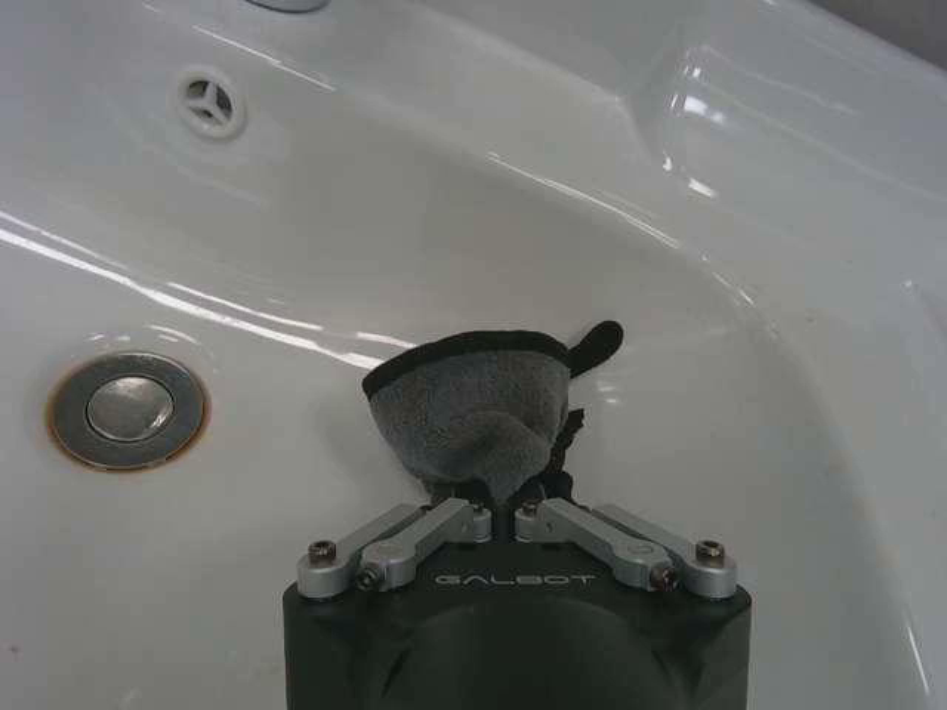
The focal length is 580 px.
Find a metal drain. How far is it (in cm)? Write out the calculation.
Position in the image: (126, 408)
Edge pixels: (127, 352), (127, 468)
Size in pixels = 468 − 352 = 116 px
True size ≈ 5.1 cm
Depth = focal length × true size / size in pixels = 580 × 5.1 / 116 = 25.5 cm
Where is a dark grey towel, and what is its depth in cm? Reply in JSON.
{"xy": [471, 408], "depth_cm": 19.7}
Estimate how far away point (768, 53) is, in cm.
27.0
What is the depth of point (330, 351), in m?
0.27
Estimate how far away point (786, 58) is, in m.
0.27
